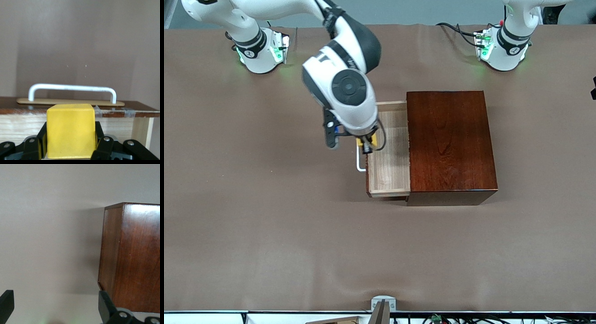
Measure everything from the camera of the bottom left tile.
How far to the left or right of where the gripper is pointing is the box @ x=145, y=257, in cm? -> right: 25.4 cm
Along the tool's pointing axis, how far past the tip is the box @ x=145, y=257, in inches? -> 10.6 in
